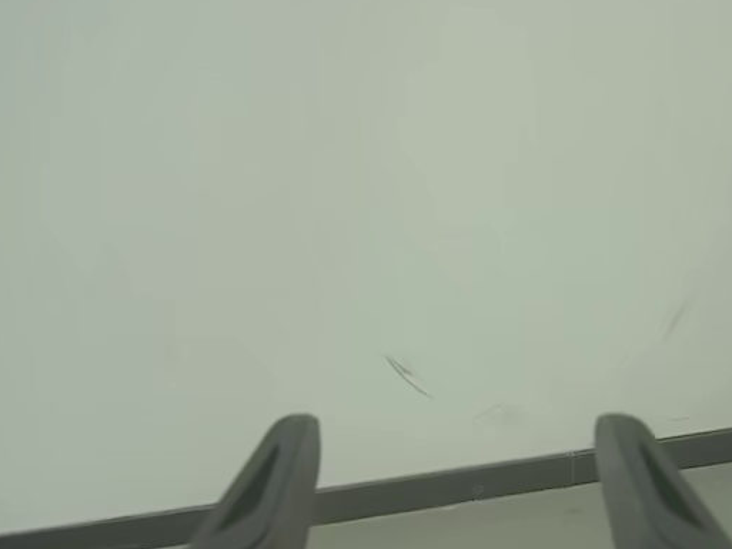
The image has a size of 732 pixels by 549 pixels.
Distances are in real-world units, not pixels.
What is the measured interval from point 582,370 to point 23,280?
487mm

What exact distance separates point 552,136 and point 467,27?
0.338 feet

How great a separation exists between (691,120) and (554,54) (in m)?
0.122

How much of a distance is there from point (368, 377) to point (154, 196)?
0.237 m

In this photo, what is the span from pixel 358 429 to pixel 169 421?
6.89 inches

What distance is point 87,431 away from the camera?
0.682 m

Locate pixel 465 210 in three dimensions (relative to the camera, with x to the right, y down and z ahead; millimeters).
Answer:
(81, -51, 570)

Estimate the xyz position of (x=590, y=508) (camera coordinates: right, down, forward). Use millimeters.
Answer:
(226, 238, 672)

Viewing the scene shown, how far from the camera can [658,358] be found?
2.071 ft

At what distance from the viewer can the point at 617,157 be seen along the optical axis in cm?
54.4

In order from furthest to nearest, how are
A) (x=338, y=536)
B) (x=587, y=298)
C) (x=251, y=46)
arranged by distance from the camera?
(x=338, y=536) > (x=587, y=298) > (x=251, y=46)

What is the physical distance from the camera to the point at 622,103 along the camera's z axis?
1.716 ft

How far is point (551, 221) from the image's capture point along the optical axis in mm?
570

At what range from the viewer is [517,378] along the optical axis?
2.120 ft

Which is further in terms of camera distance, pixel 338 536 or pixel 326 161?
pixel 338 536

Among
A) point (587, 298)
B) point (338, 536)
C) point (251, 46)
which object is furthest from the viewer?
point (338, 536)

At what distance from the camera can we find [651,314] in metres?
0.609

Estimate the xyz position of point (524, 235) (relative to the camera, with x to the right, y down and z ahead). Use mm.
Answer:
(131, -32, 578)

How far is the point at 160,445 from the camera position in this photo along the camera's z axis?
2.262ft

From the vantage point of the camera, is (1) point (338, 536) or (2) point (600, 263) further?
(1) point (338, 536)

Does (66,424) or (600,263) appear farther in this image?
(66,424)

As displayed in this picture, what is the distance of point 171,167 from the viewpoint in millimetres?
562

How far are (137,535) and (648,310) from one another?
21.93 inches
